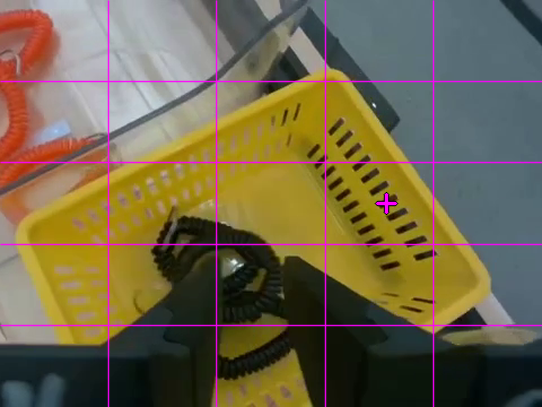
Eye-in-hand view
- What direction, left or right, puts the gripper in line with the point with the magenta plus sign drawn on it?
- Right
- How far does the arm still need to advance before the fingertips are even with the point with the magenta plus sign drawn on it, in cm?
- About 5.7 centimetres
